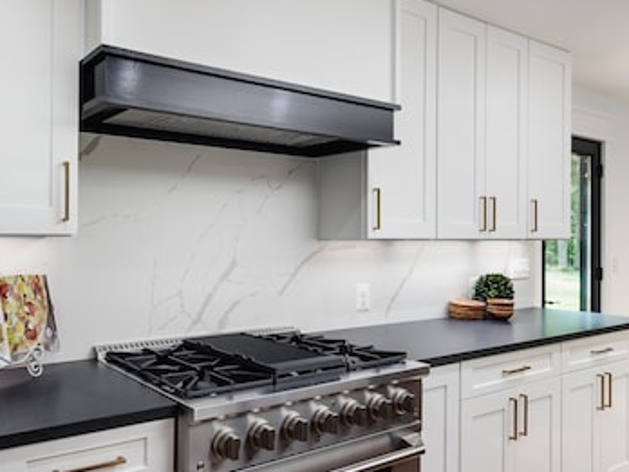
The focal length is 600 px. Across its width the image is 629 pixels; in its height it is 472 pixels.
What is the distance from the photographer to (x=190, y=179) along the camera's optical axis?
2263 mm

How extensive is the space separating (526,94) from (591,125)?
1.45m

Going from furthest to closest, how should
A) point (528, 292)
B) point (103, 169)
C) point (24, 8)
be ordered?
point (528, 292), point (103, 169), point (24, 8)

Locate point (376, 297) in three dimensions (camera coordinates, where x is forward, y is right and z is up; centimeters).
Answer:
(297, 29, -30)

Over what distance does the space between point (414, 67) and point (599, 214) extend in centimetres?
257

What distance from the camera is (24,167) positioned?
157 cm

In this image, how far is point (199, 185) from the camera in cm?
229

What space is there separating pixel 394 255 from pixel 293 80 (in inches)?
49.8

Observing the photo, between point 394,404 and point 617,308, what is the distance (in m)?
3.40

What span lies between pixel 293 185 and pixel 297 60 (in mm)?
665

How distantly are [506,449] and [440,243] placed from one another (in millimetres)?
1094

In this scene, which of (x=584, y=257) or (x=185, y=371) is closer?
(x=185, y=371)

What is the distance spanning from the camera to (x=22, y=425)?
1316 millimetres

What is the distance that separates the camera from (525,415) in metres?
2.68

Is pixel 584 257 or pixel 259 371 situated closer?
pixel 259 371

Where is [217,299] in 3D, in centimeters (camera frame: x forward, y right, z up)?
(236, -39, -25)

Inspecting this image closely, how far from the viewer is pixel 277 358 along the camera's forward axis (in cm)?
191

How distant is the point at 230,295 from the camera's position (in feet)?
7.87

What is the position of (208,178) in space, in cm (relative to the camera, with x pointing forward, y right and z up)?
(232, -42, 23)

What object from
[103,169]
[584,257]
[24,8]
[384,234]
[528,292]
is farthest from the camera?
[584,257]

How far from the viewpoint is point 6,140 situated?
1536mm

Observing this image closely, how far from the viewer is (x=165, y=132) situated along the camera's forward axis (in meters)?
2.10

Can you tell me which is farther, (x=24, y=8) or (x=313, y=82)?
(x=313, y=82)
